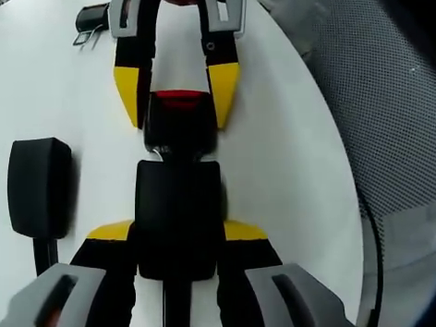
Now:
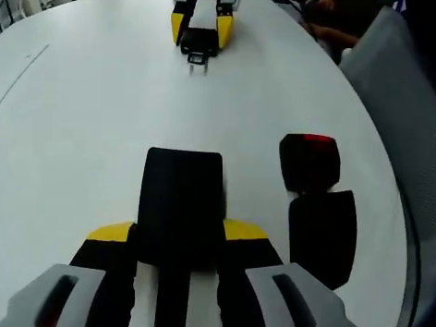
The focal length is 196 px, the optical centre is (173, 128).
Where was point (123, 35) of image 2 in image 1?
[44, 25]
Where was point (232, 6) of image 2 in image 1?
moved
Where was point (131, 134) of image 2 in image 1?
[33, 116]
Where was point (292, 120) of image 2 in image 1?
[180, 76]
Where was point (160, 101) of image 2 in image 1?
[56, 82]
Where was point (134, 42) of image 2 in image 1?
[51, 30]
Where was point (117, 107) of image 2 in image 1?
[27, 95]
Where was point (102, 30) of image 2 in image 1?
[30, 23]
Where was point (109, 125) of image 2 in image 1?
[20, 112]
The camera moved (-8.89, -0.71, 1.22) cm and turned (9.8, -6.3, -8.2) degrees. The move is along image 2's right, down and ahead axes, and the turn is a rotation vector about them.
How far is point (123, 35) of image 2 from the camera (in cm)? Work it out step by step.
In image 1: (44, 25)
Lens distortion: too large to triangulate
Depth ≈ 29.9 cm
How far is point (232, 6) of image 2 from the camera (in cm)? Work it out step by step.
In image 1: it moved, so can't triangulate
Depth ≈ 21.9 cm
